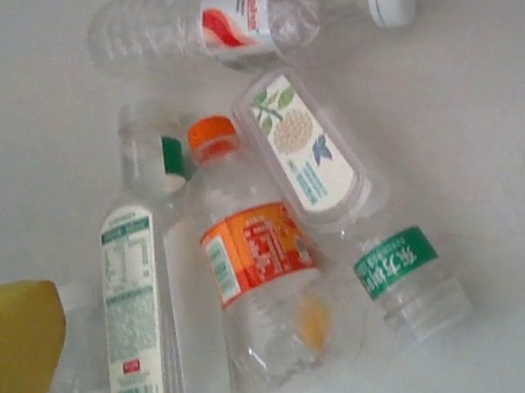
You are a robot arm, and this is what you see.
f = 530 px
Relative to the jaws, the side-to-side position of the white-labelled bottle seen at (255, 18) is 4.0cm left.
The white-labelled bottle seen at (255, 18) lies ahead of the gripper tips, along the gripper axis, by 22.4cm.
